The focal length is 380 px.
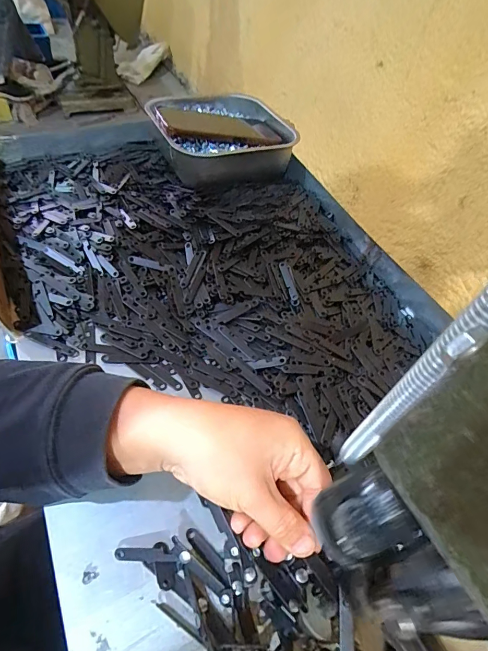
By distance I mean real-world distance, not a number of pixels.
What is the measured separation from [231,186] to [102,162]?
0.618ft

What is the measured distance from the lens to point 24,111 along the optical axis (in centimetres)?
217.8

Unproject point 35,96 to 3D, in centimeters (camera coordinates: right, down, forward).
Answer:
(-115.6, -126.8, 212.2)

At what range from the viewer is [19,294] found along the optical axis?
37.5 cm

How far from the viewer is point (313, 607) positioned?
9.54 inches

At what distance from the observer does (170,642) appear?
23.3cm

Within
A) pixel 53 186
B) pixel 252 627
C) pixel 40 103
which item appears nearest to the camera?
pixel 252 627

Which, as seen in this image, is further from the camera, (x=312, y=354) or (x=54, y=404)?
(x=312, y=354)

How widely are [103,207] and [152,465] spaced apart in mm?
339

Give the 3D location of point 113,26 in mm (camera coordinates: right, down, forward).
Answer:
(-768, -1760, 2257)

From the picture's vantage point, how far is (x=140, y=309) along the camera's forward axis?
387 mm

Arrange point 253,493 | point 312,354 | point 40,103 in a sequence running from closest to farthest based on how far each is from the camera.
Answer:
point 253,493
point 312,354
point 40,103

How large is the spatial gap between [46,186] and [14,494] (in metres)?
0.377

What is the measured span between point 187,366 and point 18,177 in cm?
35.9

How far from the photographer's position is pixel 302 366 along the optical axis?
1.174 feet

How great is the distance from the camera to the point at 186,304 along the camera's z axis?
0.390 meters

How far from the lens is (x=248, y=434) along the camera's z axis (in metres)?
0.224

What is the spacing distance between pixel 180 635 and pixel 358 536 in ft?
0.570

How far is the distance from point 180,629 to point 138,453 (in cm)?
11.4

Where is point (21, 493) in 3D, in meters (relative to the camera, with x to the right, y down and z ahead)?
(-0.149, 0.113, 0.254)

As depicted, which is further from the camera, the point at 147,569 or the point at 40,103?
the point at 40,103

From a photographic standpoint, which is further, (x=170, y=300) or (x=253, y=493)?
(x=170, y=300)

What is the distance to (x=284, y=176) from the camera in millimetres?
524
